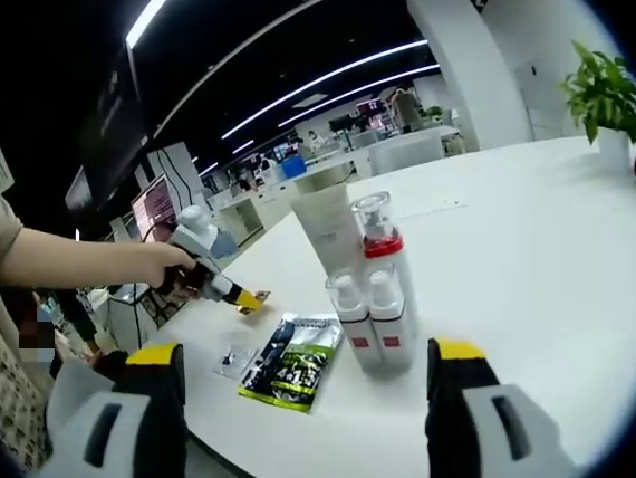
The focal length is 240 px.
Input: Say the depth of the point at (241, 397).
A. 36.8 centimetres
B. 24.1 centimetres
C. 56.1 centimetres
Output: B. 24.1 centimetres
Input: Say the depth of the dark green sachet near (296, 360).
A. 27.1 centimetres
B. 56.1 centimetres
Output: A. 27.1 centimetres
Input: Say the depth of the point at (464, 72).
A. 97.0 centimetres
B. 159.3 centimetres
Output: B. 159.3 centimetres
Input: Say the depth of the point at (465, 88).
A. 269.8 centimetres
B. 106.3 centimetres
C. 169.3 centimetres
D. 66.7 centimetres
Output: C. 169.3 centimetres
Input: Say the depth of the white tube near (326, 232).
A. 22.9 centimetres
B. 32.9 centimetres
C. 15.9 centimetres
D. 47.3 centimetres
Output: A. 22.9 centimetres
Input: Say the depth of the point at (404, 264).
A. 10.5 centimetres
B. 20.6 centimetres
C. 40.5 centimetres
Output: B. 20.6 centimetres
